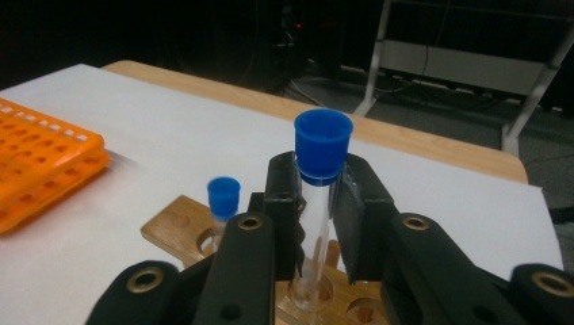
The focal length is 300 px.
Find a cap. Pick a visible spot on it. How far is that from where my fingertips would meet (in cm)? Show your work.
Where the fingertips would meet: at (309, 179), depth ≈ 11.2 cm
Cap: at (224, 186), depth ≈ 14.7 cm
Forward = object depth − fingertip depth = 14.7 − 11.2 = 3.5 cm
Right of the fingertips ≈ -4.0 cm
Down from the fingertips ≈ 0.6 cm
Distance = √(forward² + right² + down²) = √(3.5² + (-4.0)² + 0.6²) = 5.3 cm
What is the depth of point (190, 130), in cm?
41.5
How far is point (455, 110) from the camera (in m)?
1.75
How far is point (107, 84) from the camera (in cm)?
52.9
